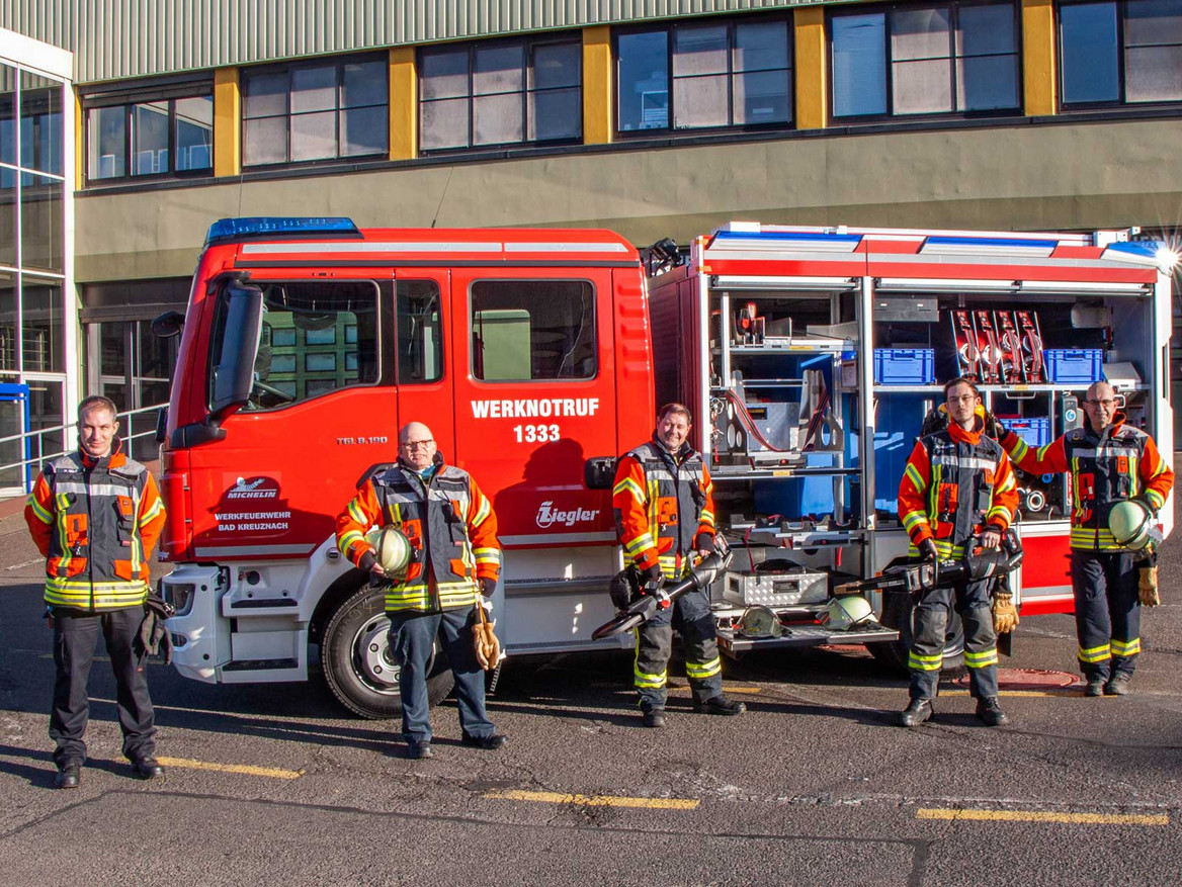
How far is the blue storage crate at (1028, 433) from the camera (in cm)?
726.2
